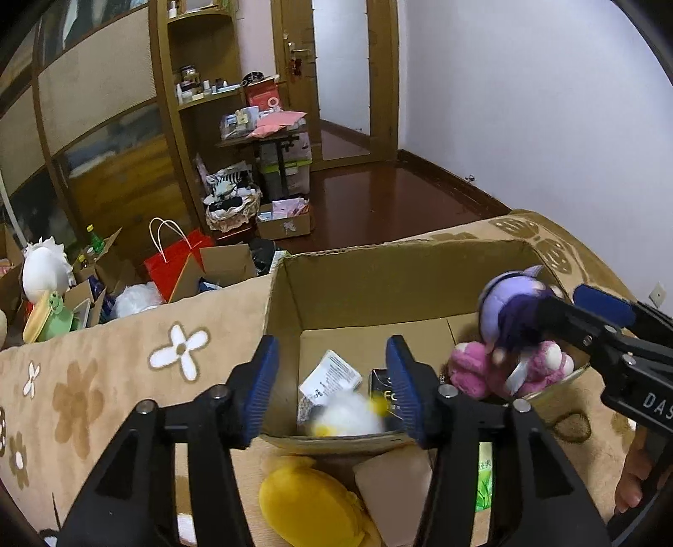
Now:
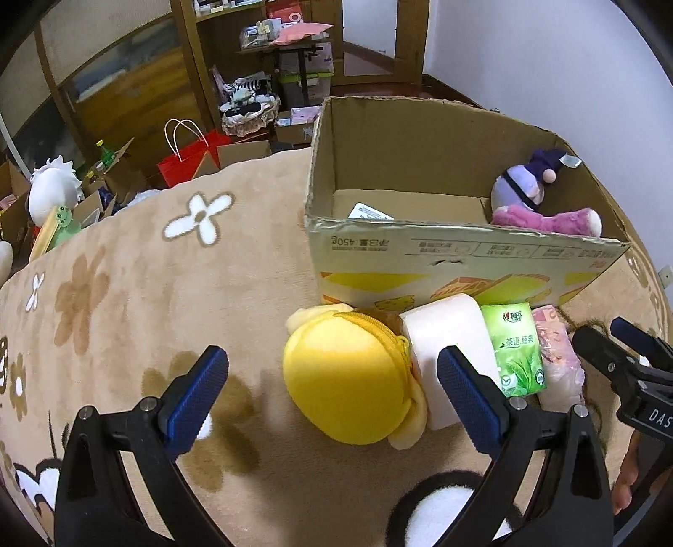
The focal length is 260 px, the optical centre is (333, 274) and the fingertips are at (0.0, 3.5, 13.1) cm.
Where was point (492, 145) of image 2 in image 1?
[454, 270]
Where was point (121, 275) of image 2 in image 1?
[114, 395]
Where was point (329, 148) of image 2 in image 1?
[288, 299]
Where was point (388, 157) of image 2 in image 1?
[347, 303]
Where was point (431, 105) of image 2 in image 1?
[384, 250]
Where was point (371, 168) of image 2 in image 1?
[332, 312]
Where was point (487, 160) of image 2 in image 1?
[450, 284]
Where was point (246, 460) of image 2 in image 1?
out of view
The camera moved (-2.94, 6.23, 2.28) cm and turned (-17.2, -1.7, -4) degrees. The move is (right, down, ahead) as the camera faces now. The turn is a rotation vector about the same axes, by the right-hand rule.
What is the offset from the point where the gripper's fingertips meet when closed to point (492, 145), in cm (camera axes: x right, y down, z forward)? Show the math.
Match in image 1: (454, 270)
Lens distortion: too large to triangulate
Depth: about 19.1 cm
Right of the camera: about 15.2 cm
Down from the camera: about -12.4 cm
Offset = (right, down, depth) - fingertips = (15.2, -12.4, 19.1) - (0.0, 3.5, 13.1) = (15.2, -15.9, 6.0) cm
Between the fingers? no
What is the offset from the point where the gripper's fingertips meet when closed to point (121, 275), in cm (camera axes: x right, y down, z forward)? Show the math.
Match in image 1: (114, 395)
Lens distortion: too large to triangulate
Depth: about 22.7 cm
Right of the camera: about -24.6 cm
Down from the camera: about 0.1 cm
Offset = (right, down, depth) - fingertips = (-24.6, 0.1, 22.7) - (0.0, 3.5, 13.1) = (-24.6, -3.4, 9.6) cm
Between the fingers? no
